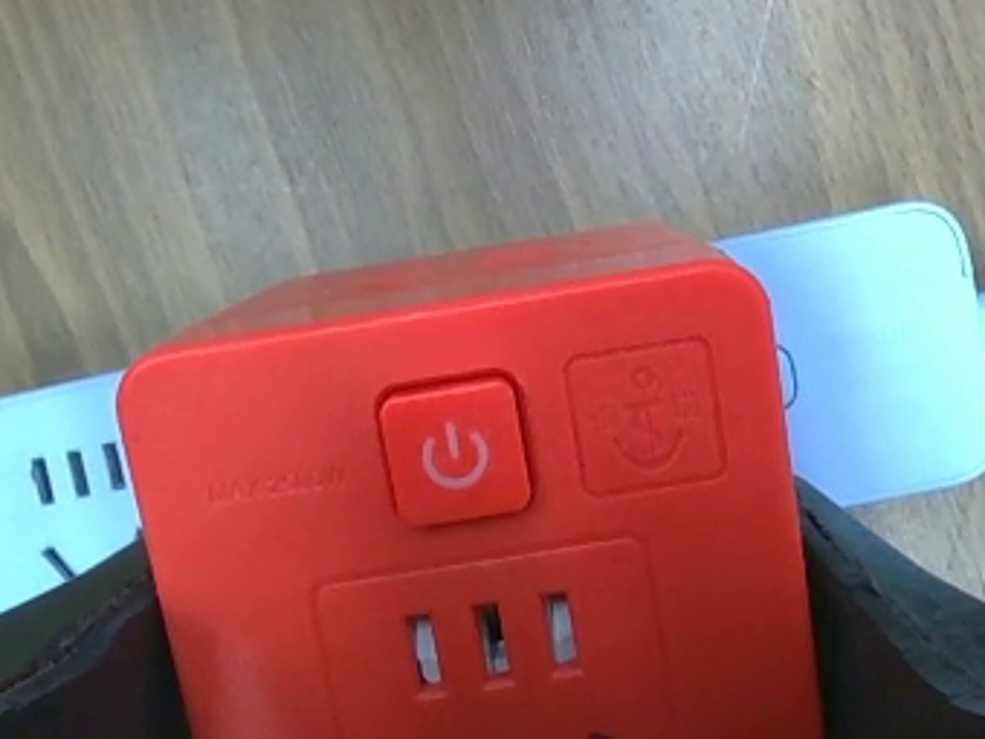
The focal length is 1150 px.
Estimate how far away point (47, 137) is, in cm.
20.9
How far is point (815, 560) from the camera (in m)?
0.114
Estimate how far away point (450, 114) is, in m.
0.202
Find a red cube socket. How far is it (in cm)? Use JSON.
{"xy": [470, 497], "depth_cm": 10.0}
